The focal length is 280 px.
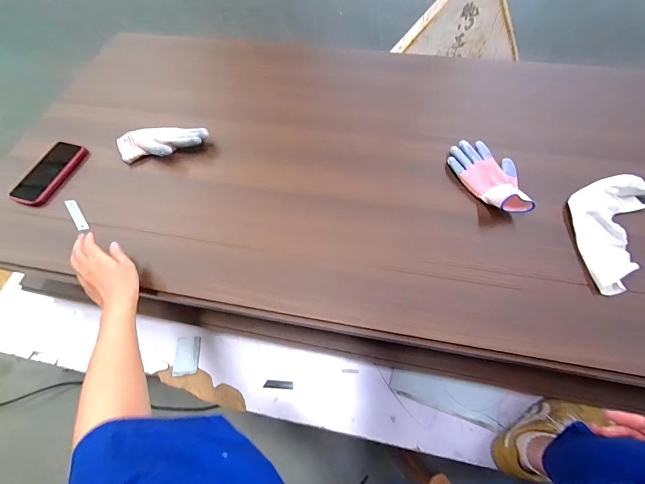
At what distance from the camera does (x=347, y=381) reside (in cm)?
64.2

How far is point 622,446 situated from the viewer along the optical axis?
1.082 ft

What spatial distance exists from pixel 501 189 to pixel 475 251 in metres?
0.130

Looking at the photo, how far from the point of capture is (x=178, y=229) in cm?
57.9

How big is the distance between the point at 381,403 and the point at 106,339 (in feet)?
1.764

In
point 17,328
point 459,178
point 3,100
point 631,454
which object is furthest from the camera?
point 3,100

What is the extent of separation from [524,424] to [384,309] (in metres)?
0.378

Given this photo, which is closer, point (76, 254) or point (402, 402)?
point (76, 254)

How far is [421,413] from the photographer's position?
0.608 m

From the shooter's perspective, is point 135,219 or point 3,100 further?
point 3,100

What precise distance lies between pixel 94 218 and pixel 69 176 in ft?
0.445

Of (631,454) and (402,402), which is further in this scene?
(402,402)

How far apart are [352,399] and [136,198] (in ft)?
2.130

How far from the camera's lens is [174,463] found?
247 mm

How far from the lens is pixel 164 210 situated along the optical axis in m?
0.593

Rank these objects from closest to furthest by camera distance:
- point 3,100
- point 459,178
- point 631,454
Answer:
point 631,454
point 459,178
point 3,100

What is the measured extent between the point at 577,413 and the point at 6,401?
1.457 meters

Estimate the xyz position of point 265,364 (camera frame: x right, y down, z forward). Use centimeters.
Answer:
(-13.4, 29.2, 65.7)

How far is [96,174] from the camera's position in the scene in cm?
61.1

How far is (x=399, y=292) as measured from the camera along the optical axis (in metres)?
0.502

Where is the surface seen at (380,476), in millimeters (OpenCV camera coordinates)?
(143, 580, 686)

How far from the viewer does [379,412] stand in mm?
610

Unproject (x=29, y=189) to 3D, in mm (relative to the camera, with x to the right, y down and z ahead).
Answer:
(-642, -114, 608)
